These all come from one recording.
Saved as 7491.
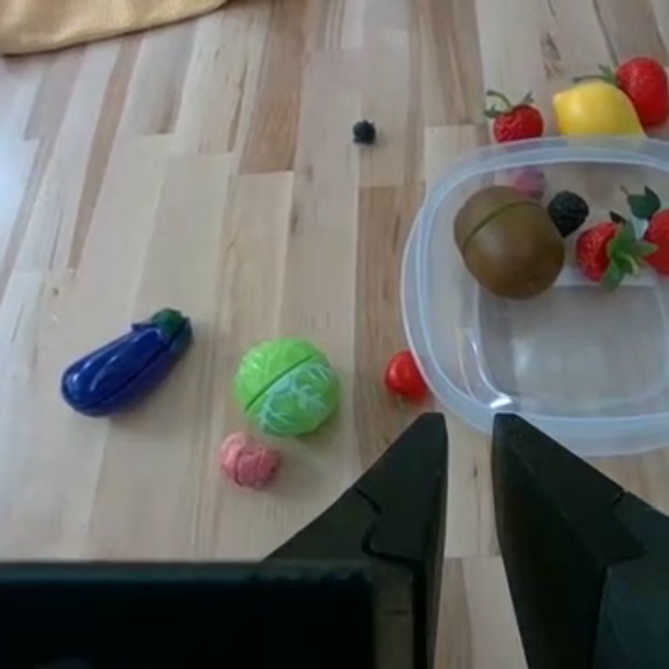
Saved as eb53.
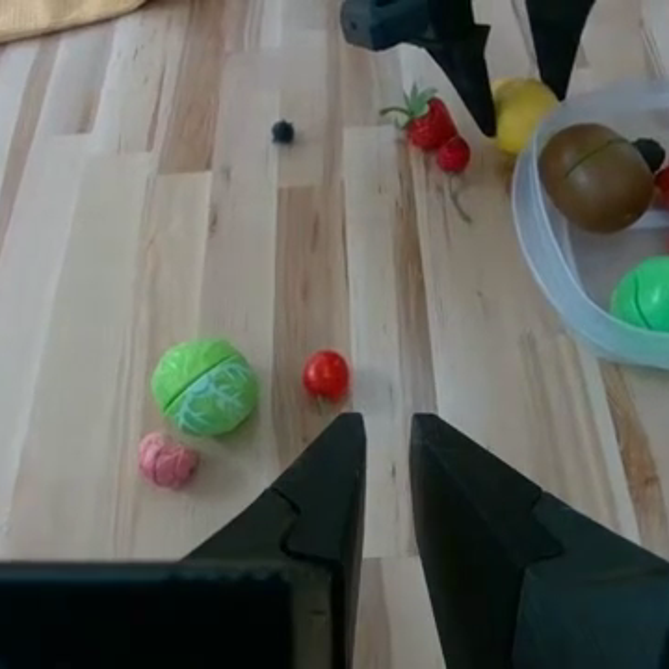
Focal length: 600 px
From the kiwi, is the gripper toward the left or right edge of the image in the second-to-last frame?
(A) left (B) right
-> (A)
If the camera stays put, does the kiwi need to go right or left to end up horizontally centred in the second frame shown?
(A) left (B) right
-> (A)
